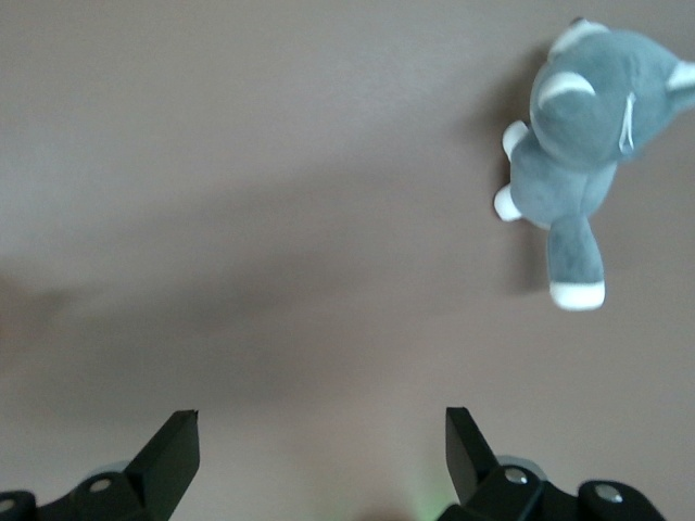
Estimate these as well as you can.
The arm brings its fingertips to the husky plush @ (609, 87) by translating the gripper 220 mm right, 179 mm up and 188 mm forward.
